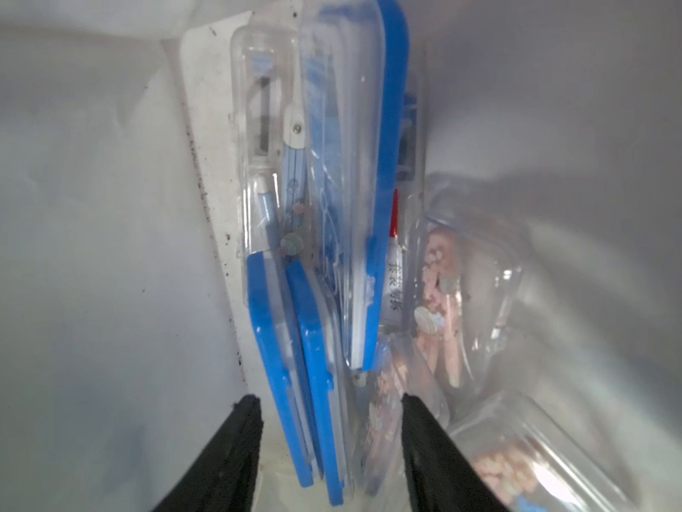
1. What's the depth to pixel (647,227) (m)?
0.089 m
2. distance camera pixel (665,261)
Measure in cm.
8.9 cm
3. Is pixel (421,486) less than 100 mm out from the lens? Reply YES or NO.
YES
